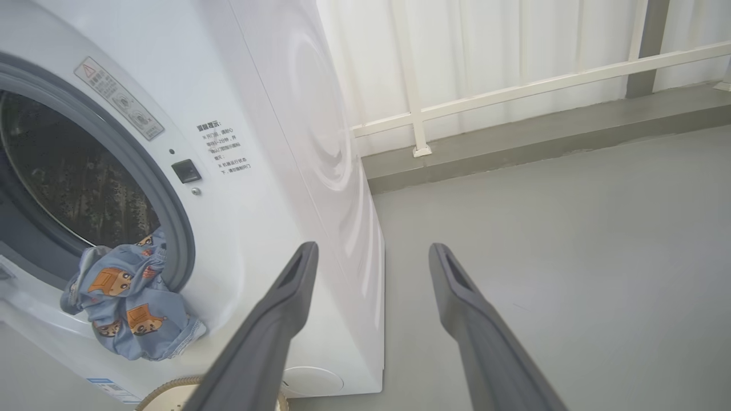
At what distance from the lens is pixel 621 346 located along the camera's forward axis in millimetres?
467

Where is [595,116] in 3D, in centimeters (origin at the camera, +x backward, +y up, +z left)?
(-106.2, 44.2, -91.9)

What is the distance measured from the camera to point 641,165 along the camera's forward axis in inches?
33.77

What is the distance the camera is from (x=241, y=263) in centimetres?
32.9

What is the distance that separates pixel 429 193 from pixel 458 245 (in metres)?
0.33

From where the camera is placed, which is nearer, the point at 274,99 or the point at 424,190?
the point at 274,99

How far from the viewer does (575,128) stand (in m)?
1.02

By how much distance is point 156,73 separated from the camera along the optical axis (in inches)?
8.52

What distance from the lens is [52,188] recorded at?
472 mm

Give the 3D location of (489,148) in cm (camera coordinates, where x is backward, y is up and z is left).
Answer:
(-107.3, 30.8, -49.2)

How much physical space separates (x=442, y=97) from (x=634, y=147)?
2.330ft

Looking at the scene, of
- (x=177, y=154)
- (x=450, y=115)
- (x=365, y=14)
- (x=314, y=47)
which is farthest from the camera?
(x=450, y=115)

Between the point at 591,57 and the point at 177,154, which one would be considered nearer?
the point at 177,154

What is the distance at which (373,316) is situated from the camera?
52.8 cm

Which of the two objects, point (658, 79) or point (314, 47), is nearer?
point (314, 47)

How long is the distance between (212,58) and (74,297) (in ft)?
1.34

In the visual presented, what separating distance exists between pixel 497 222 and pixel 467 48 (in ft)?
2.20

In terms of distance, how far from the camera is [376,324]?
21.43 inches

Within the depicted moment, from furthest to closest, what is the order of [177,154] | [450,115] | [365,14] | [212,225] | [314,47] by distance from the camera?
[450,115]
[365,14]
[314,47]
[212,225]
[177,154]

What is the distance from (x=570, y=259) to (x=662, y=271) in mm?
167

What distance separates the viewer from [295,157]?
1.006 feet

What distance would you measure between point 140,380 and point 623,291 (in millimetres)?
979

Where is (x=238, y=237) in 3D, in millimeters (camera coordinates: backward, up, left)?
(-309, -11, 137)
